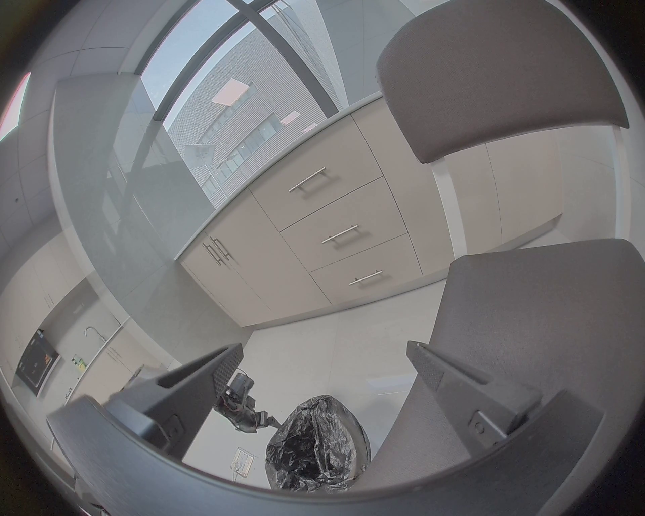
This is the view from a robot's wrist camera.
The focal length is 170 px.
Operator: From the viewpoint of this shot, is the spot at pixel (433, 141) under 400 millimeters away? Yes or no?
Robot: yes
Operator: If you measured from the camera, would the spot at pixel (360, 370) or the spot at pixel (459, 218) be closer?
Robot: spot at pixel (459, 218)
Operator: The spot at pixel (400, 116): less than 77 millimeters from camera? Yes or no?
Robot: no
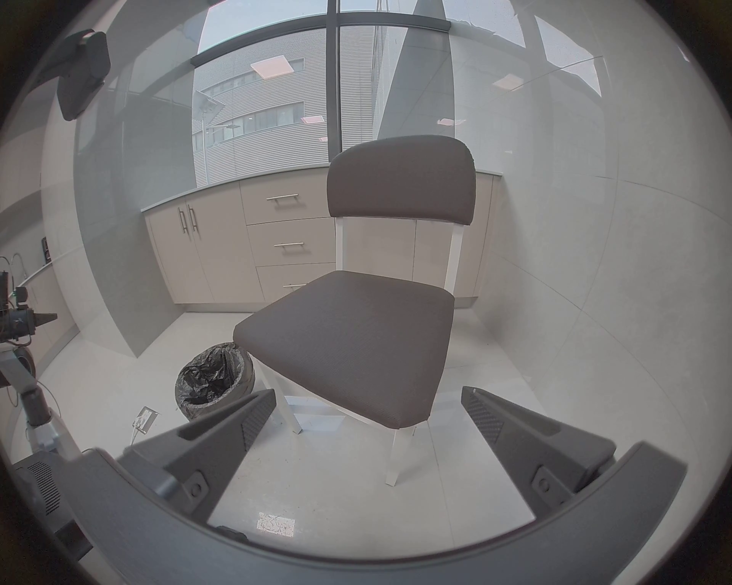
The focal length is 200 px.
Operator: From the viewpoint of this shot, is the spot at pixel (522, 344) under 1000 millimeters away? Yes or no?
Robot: yes
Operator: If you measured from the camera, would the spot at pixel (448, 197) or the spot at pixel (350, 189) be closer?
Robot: spot at pixel (448, 197)
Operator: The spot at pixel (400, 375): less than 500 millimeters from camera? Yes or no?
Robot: yes
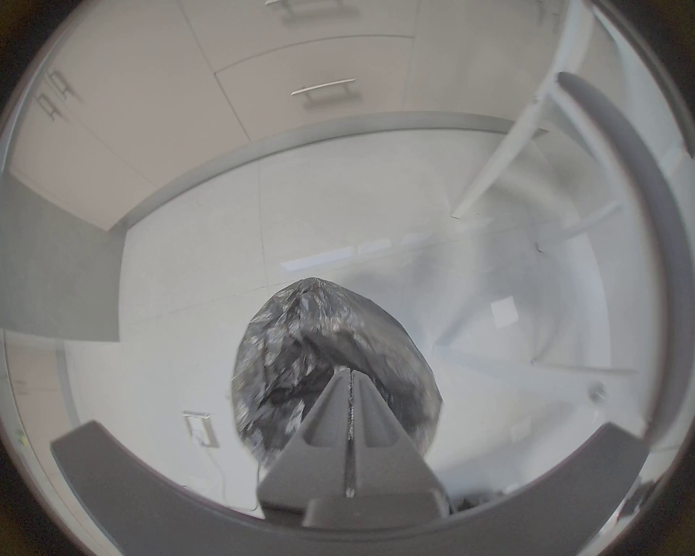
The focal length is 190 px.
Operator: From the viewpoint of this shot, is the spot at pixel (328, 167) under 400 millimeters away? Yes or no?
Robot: no
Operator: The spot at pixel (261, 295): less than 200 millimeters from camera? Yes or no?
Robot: no
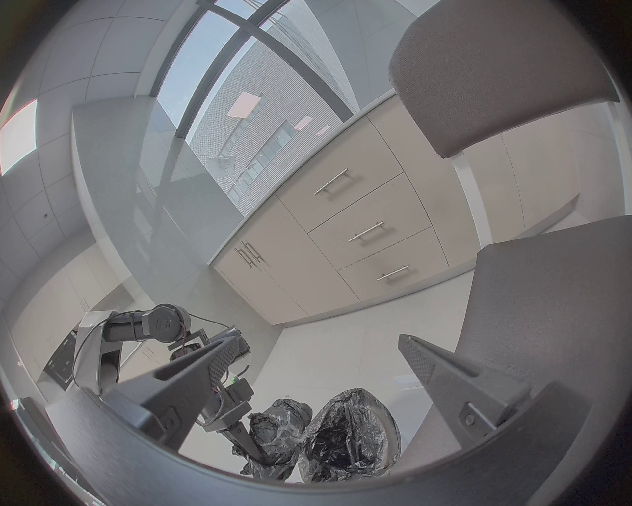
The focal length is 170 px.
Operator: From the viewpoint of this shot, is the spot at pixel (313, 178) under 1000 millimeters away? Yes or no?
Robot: yes
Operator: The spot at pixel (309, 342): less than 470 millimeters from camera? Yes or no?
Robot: no
